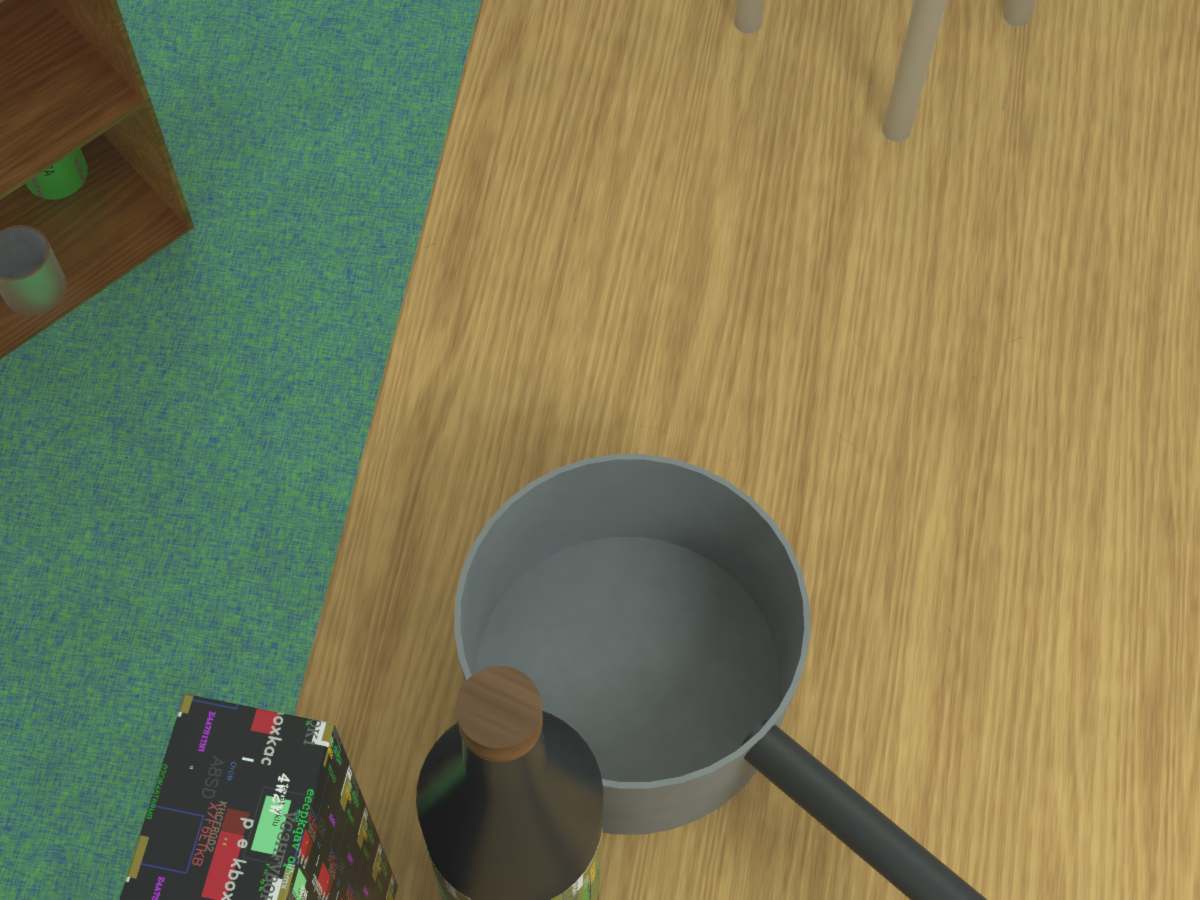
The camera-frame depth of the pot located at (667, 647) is 97 centimeters.
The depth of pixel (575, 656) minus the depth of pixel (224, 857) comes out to 31 centimeters.
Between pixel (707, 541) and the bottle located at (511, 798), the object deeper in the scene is pixel (707, 541).
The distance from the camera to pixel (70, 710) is 190 centimeters.
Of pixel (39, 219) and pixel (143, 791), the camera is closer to pixel (143, 791).
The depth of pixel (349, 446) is 204 centimeters.
